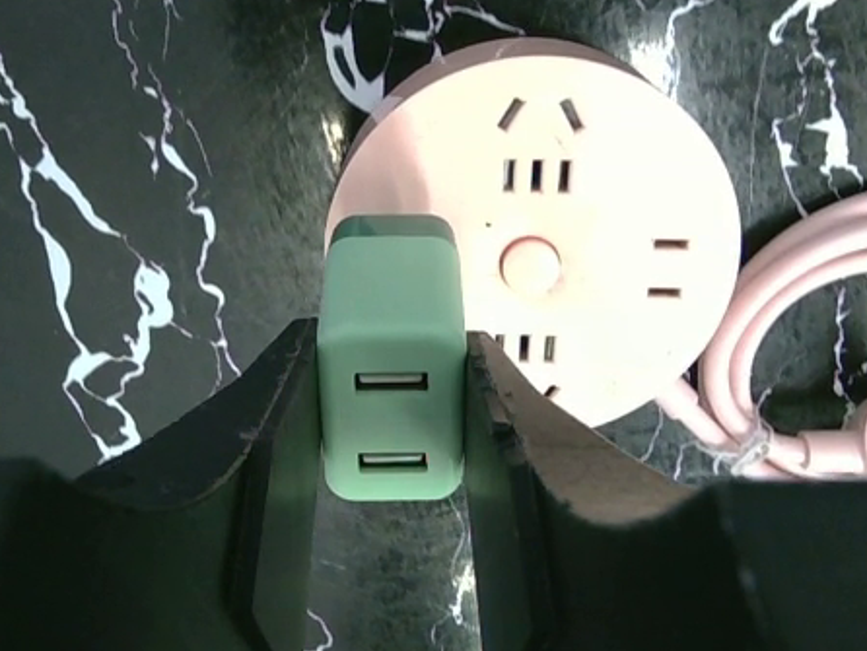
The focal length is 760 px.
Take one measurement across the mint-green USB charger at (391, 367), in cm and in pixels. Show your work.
Actual span ≈ 5.1 cm
Edge pixels: (391, 216), (391, 498)
Span in the image = 498 − 216 = 282 px
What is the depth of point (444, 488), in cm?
13.5
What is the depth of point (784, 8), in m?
0.19
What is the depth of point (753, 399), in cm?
22.8
